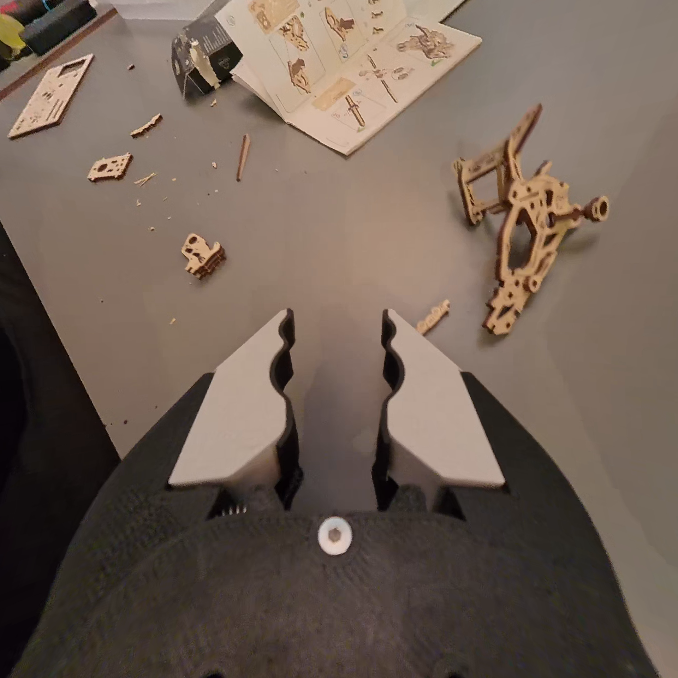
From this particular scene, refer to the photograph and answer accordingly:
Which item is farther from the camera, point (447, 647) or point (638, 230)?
point (638, 230)

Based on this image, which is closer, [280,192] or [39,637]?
[39,637]

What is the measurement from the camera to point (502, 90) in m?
0.23

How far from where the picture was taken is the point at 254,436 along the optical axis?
0.07 meters

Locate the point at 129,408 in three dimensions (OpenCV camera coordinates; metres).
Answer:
(-0.145, 0.048, 0.196)

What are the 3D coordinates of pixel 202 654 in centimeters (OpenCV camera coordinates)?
(-1.8, 4.2, 3.8)

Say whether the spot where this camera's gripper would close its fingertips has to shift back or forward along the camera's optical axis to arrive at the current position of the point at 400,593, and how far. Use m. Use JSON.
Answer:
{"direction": "back", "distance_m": 0.109}

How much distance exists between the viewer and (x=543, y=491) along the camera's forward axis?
0.06 meters

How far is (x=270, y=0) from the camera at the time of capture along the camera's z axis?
23.9 centimetres

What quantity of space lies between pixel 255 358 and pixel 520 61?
1.061ft

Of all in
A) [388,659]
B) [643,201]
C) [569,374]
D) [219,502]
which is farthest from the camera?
[643,201]

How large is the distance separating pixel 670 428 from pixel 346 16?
382 millimetres

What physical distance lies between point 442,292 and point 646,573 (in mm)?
150

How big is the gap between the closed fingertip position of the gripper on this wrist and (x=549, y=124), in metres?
0.21

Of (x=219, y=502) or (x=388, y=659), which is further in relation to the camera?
(x=219, y=502)

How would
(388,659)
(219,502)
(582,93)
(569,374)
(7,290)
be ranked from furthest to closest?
1. (7,290)
2. (582,93)
3. (569,374)
4. (219,502)
5. (388,659)

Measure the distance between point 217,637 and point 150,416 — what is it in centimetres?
18.7

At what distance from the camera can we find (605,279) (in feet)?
0.52

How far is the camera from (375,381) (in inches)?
6.52

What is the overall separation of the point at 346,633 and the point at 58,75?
751 mm

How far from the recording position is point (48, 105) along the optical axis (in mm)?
409

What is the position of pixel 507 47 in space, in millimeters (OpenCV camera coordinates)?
(144, -250, 243)

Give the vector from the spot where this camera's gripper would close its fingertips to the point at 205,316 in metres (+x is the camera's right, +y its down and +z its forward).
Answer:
(-0.099, -0.002, 0.058)

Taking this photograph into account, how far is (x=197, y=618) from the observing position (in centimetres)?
4.0

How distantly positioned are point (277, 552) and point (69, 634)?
31 millimetres

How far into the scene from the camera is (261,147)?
269 millimetres

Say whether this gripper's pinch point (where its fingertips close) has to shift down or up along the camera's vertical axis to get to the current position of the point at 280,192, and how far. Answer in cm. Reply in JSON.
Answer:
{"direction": "up", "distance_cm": 10.9}
